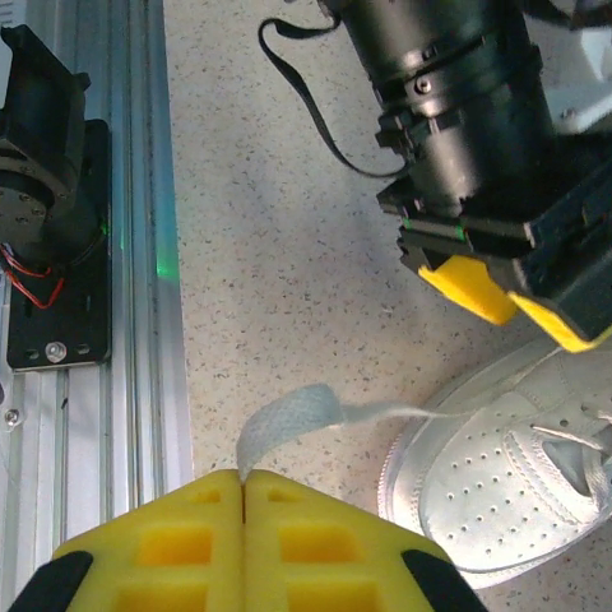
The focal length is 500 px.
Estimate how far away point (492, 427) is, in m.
0.257
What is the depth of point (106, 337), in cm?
33.6
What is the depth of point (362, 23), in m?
0.176
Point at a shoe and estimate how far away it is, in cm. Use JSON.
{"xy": [532, 459], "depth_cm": 24.0}
